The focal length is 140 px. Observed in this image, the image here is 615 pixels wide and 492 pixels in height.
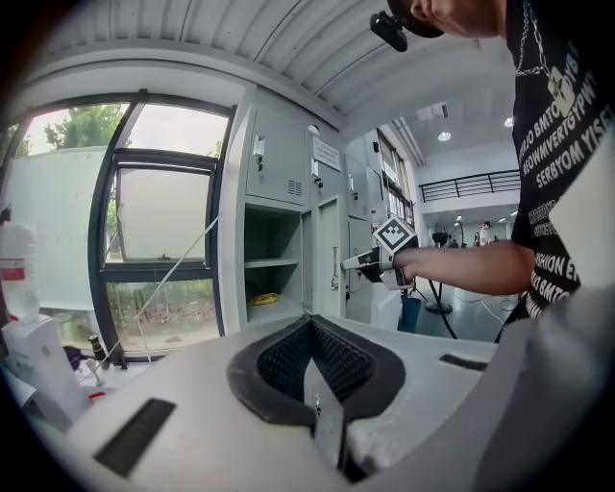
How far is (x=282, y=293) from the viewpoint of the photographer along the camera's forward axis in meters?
0.787

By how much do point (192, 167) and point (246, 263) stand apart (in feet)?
3.404

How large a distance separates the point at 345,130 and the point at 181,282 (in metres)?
2.336

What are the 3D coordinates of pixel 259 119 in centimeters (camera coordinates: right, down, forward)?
(-21.6, -54.1, 49.4)

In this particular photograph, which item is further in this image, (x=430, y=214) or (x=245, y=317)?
(x=430, y=214)

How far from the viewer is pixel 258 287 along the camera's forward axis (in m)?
0.870

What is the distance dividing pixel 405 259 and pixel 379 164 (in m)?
2.789

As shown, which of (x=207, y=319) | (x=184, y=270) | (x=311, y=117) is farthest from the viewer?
(x=311, y=117)

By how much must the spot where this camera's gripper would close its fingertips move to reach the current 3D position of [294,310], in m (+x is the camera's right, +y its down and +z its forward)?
(-0.073, 0.226, 0.471)

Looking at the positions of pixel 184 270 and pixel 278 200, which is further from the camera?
pixel 184 270

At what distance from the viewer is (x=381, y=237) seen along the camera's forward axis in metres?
0.309

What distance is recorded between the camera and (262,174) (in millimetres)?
510

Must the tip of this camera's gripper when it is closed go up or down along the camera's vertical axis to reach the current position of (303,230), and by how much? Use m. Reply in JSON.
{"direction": "up", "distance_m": 0.118}

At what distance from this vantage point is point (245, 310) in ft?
1.479

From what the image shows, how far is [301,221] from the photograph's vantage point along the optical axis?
0.646 metres

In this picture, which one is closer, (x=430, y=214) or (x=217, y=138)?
(x=217, y=138)

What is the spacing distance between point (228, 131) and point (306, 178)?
103.2 cm

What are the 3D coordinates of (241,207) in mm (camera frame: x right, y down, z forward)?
(-233, -129, 460)

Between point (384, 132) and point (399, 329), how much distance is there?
5.446 meters

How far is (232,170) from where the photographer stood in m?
0.593

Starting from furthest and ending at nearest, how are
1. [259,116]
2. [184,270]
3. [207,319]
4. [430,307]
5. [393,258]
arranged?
[430,307] > [207,319] > [184,270] > [259,116] > [393,258]

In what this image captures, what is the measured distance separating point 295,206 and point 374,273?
0.409 m

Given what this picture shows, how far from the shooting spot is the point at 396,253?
292 millimetres

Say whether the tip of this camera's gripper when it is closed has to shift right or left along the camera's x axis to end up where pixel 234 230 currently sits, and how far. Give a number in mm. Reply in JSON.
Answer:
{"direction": "left", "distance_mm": 255}

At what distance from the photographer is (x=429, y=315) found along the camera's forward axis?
1541 millimetres

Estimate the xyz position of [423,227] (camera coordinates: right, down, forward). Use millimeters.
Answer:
(4868, -756, 5319)

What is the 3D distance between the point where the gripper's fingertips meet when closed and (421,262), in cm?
28.0
